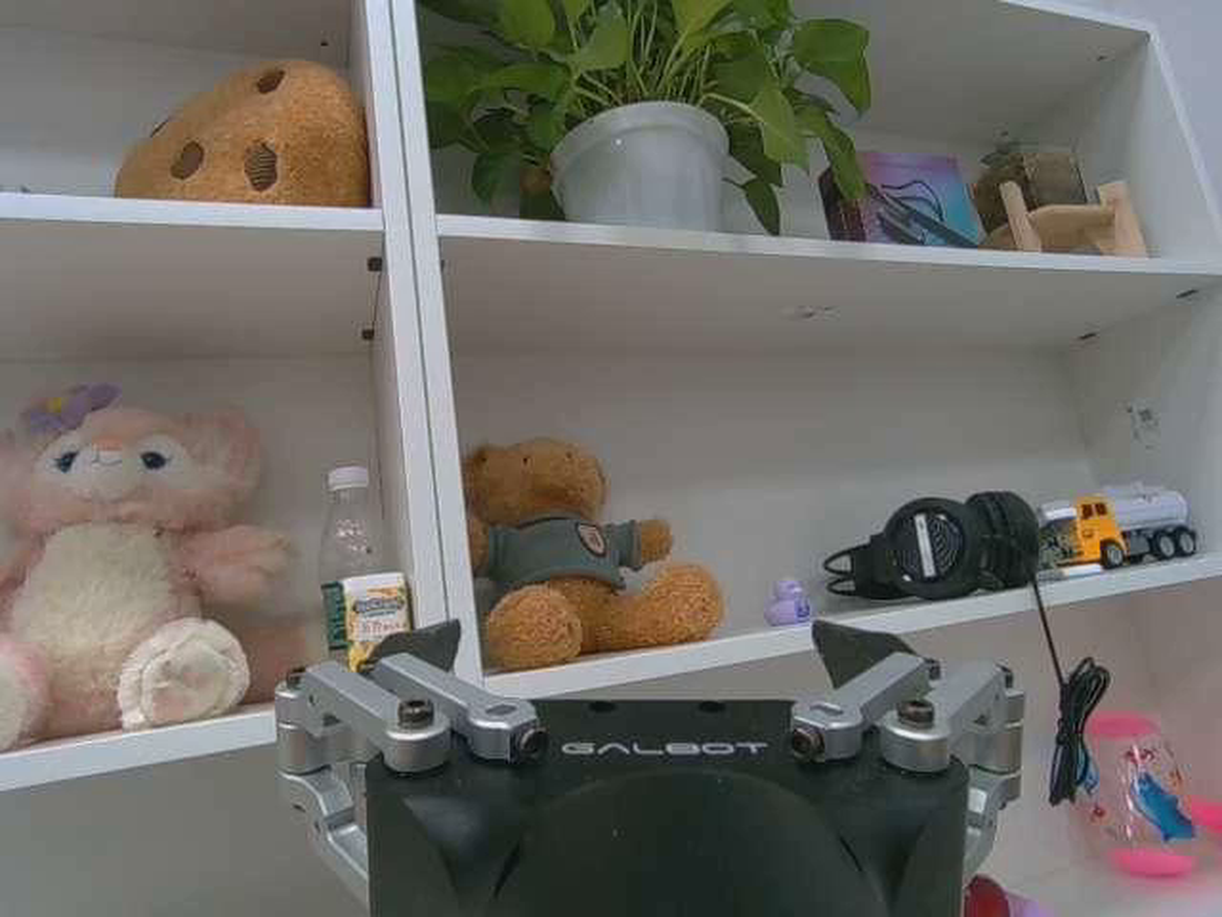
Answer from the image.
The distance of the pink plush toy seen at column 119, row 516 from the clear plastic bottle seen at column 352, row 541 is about 166 mm.
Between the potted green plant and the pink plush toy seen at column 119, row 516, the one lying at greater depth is the potted green plant.
